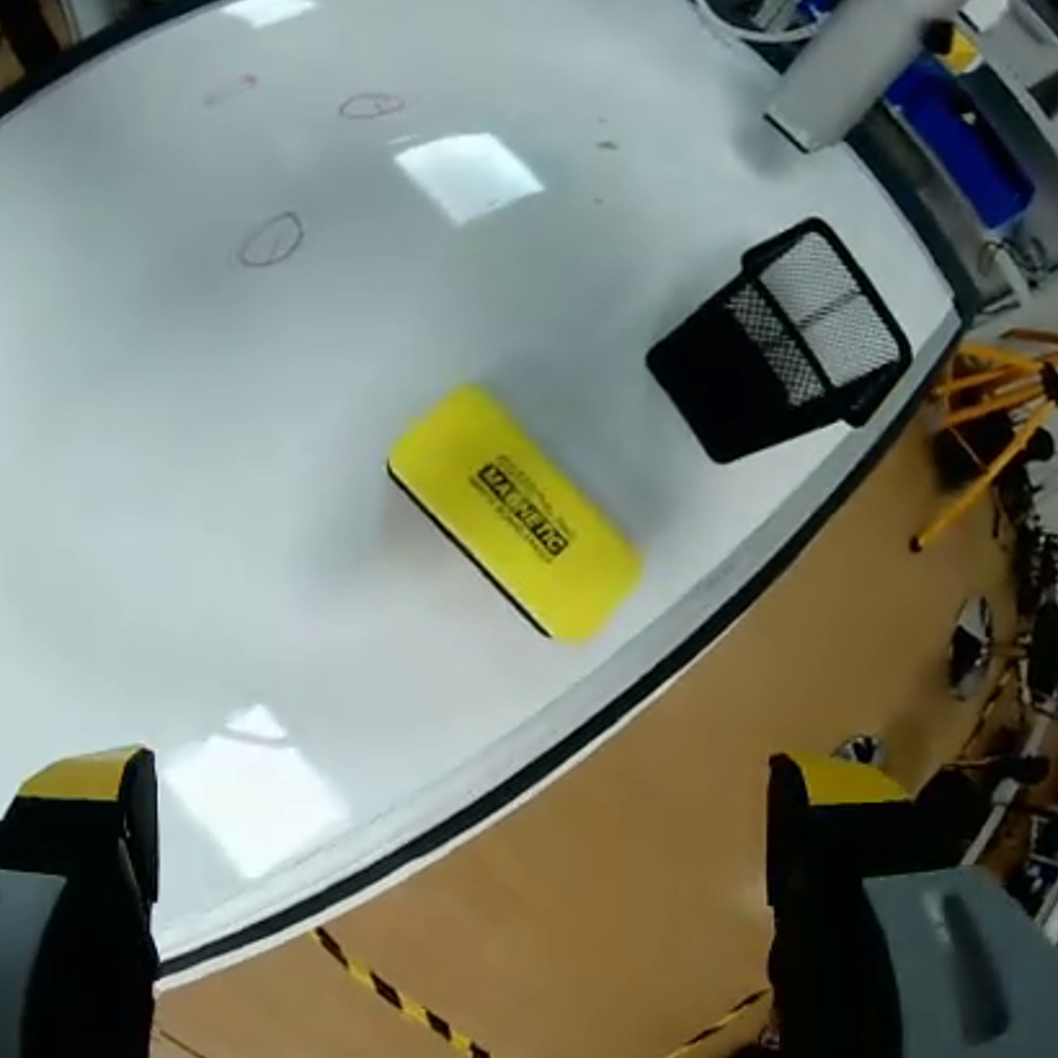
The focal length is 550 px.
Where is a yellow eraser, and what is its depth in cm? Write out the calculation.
Pixel: (468, 463)
Edges: (424, 417), (608, 613)
Span in the image = sqrt((608 - 424)^2 + (613 - 417)^2) = 269 px
Physical span: about 10.8 cm
Depth = focal length * physical span / span in the image = 550 * 10.8 / 269 = 22.1 cm
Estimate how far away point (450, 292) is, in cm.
24.9
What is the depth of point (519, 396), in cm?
24.7
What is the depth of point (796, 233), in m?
0.172
